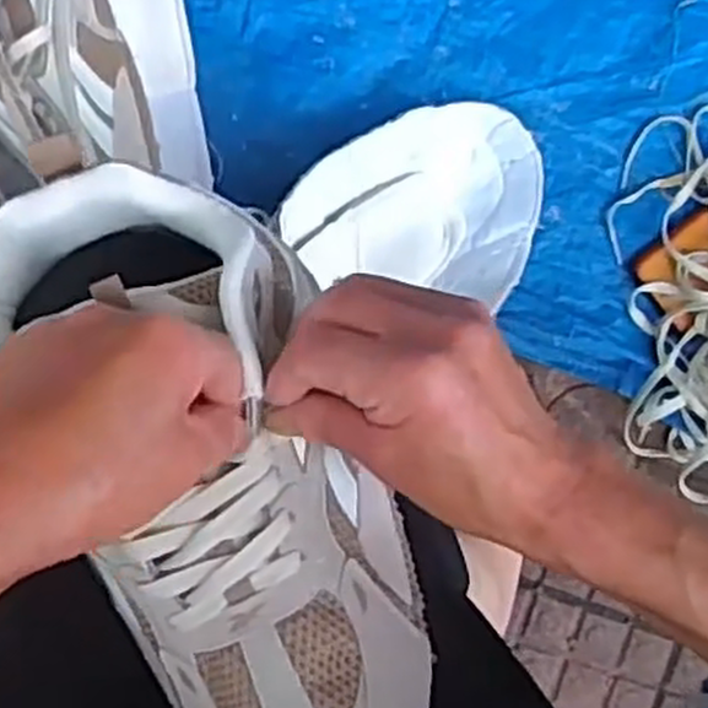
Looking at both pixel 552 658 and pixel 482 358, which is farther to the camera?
pixel 552 658

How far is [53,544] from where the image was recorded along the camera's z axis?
0.811 ft

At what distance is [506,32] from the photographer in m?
0.74

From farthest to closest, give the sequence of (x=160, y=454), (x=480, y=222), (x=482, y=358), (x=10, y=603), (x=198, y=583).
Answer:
(x=480, y=222) > (x=10, y=603) > (x=198, y=583) > (x=482, y=358) > (x=160, y=454)

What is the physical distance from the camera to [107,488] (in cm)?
25.6

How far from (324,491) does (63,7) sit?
14.63 inches

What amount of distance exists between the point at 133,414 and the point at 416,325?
9.1 cm

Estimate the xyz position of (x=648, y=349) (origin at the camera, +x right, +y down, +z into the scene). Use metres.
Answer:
(0.225, -0.004, 0.730)

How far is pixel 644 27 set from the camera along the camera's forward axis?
29.23 inches

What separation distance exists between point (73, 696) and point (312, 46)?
0.50 metres

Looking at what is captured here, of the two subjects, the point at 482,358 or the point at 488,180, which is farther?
the point at 488,180

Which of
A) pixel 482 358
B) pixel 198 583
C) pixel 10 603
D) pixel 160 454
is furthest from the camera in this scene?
pixel 10 603

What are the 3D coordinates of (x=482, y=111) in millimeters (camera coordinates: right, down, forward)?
(94, -176, 704)

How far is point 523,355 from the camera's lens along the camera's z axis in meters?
0.73

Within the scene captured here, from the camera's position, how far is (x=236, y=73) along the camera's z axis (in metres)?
0.72

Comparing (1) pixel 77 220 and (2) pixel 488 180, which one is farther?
(2) pixel 488 180

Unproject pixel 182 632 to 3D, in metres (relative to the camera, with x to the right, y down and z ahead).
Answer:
(-0.061, 0.100, 0.351)

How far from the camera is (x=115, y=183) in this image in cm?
36.7

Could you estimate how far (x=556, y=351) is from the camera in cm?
73.0

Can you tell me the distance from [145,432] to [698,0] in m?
0.64

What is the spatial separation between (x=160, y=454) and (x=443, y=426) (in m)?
0.08

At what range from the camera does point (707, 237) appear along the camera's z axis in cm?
72.4

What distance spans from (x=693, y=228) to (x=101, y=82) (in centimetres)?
43.5
